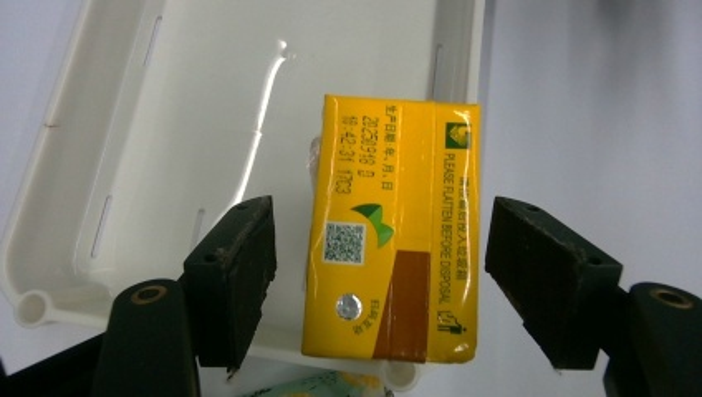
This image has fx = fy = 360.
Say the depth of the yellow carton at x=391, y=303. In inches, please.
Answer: Its depth is about 3.4 in.
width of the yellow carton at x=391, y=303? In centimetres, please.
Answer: Roughly 4.1 cm.
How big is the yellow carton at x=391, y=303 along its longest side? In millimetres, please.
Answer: Around 64 mm, longest side.
